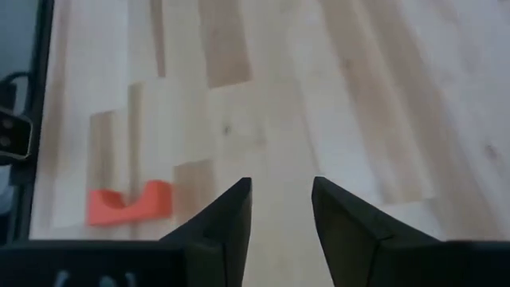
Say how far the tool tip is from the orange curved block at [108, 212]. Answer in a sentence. From the fingertips, the distance to the orange curved block at [108, 212] comes to 16.3 cm.
